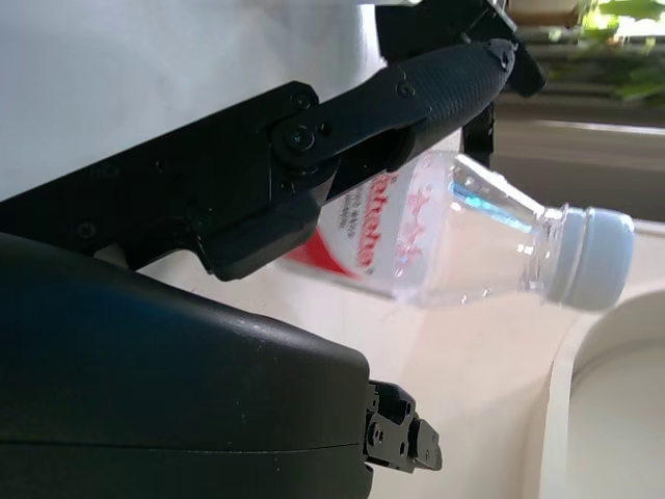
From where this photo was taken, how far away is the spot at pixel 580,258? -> Approx. 11.9 centimeters.
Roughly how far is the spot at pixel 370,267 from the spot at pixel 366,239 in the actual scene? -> Approx. 1.0 centimeters.
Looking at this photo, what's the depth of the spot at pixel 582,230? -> Approx. 12.0 centimeters.
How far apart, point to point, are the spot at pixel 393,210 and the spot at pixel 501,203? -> Approx. 3.4 centimeters.
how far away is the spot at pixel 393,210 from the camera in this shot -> Approx. 13.1 centimeters.
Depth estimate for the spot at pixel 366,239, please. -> Approx. 13.5 centimeters.
